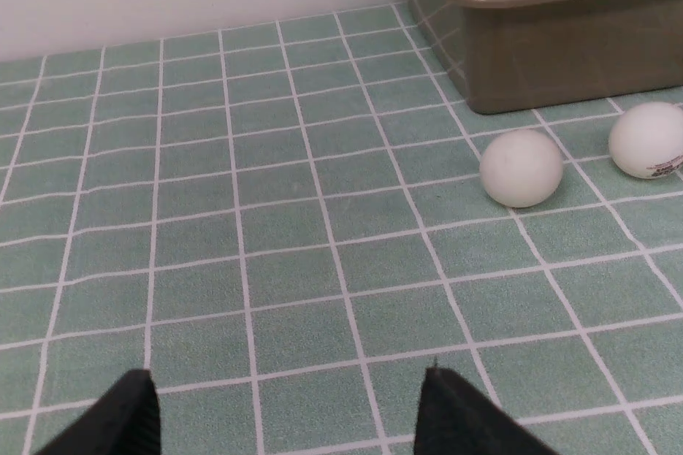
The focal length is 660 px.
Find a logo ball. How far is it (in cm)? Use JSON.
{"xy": [651, 140], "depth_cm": 34.0}
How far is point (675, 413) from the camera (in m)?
0.259
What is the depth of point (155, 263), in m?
0.349
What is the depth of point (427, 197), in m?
0.370
